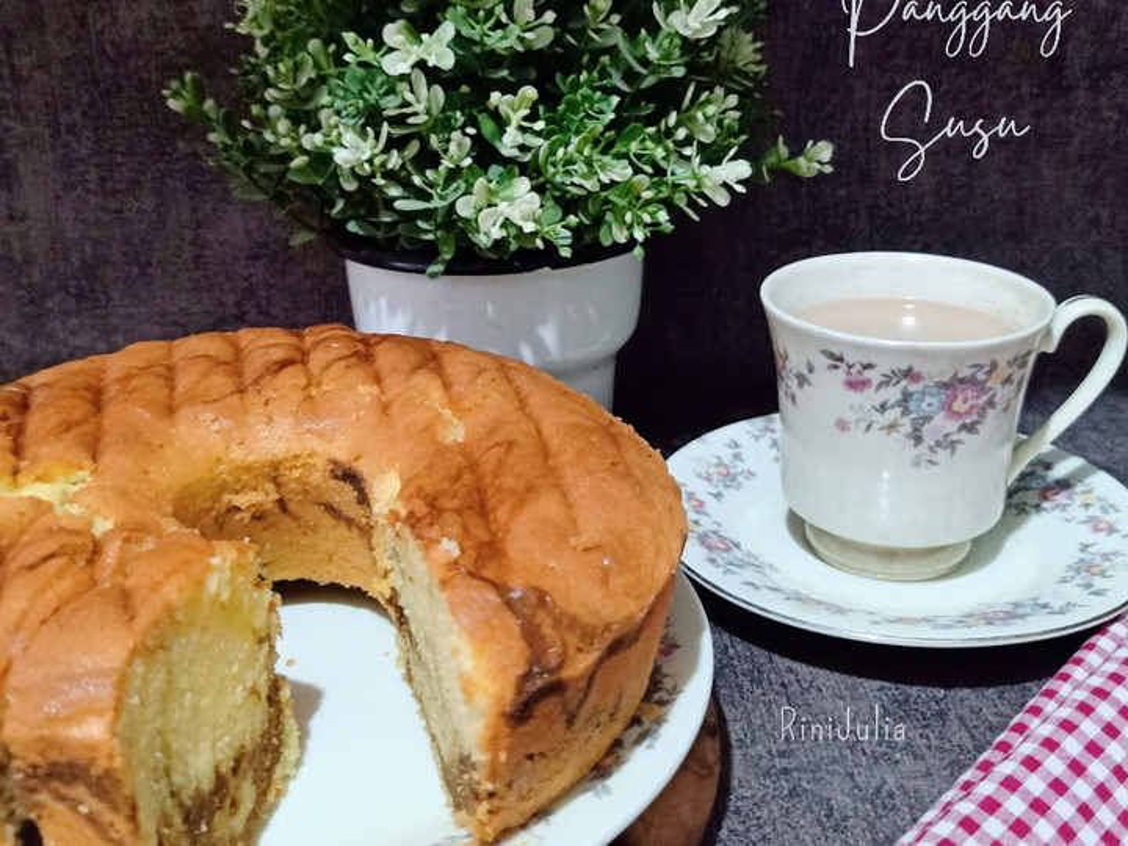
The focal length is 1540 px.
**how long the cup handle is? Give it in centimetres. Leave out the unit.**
6.3

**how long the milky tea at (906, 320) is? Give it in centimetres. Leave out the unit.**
6.9

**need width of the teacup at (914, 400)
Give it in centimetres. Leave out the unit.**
9.4

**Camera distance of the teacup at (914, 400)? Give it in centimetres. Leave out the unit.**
44.2

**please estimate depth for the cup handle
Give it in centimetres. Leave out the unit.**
47.2

